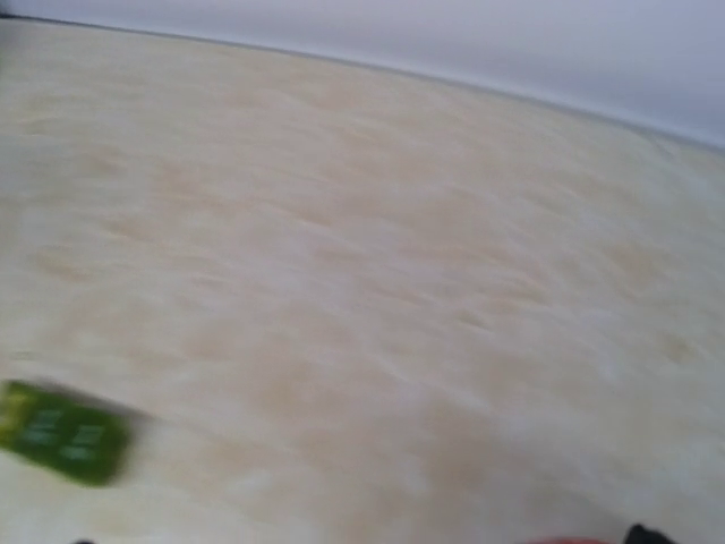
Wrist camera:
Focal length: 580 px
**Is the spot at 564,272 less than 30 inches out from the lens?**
yes

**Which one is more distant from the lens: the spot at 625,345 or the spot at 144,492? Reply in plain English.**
I'd go with the spot at 625,345.

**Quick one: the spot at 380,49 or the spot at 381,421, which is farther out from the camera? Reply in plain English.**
The spot at 380,49 is further.

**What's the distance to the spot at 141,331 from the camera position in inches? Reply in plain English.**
14.3 inches or so.

